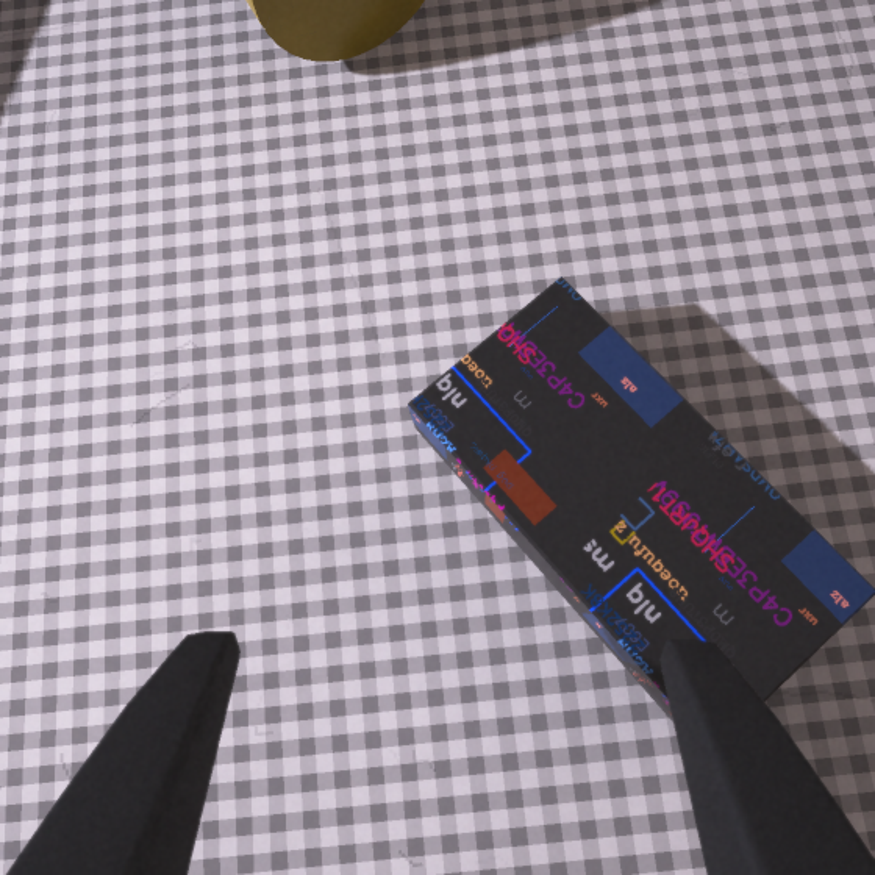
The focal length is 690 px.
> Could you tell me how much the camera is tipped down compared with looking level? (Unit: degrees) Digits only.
76
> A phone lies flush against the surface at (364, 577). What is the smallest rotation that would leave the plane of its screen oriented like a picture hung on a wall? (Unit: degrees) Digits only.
90
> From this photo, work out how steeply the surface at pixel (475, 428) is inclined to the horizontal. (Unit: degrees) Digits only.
0
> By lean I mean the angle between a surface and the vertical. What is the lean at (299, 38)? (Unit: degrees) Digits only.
0
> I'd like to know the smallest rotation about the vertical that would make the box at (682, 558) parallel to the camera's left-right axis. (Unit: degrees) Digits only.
50
